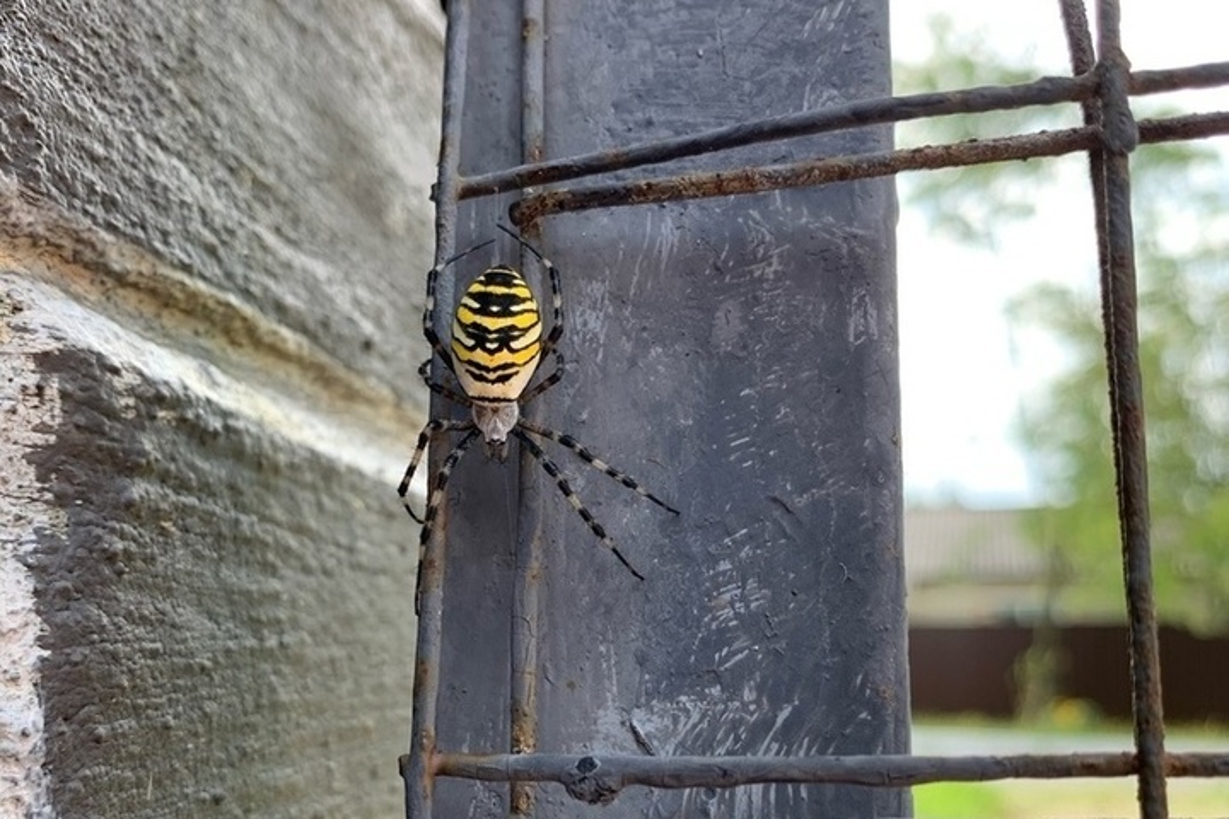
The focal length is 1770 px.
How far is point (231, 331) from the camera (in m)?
0.20
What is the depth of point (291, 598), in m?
0.21
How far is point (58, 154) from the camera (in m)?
0.17
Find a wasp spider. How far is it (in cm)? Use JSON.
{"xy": [500, 383], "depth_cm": 18.6}
